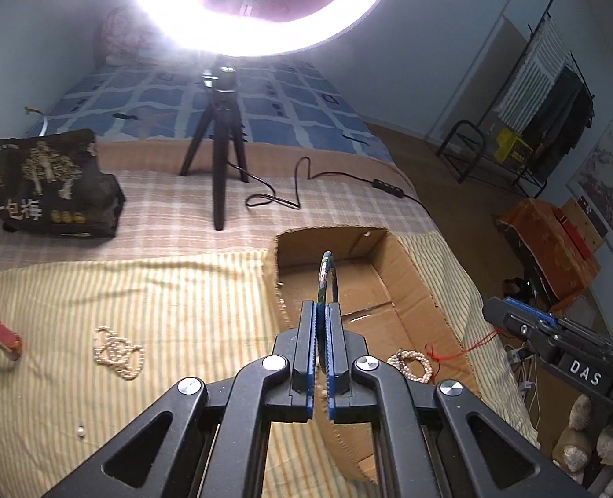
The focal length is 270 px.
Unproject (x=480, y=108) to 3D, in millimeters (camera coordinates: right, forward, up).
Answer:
(1472, 1725, 1185)

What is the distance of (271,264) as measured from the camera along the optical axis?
0.872 ft

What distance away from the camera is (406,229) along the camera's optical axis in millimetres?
471

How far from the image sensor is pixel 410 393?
61 millimetres

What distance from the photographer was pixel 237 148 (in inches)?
14.29

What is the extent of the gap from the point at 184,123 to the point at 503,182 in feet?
9.122

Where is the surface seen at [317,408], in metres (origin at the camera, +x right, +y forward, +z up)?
(0.008, 0.208, -0.139)

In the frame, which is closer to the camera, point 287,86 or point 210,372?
point 210,372

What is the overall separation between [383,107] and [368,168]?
56.50 inches

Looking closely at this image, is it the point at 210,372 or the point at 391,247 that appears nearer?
the point at 210,372

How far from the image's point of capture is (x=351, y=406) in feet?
0.209

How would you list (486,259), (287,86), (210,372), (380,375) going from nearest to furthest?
(380,375)
(210,372)
(287,86)
(486,259)

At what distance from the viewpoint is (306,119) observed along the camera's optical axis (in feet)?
2.254

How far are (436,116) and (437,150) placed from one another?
27.9 cm

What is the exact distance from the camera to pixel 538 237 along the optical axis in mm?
1143

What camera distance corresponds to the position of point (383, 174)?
0.579 meters

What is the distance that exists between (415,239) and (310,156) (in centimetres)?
26.3

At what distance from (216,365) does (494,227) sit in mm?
1751

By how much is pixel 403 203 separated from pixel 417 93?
1.608m

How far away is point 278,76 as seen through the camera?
2.935 ft

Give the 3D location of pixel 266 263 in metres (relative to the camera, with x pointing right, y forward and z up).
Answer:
(-0.044, 0.293, -0.016)

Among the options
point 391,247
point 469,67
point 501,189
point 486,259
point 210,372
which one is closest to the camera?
point 210,372

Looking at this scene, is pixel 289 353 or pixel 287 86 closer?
pixel 289 353
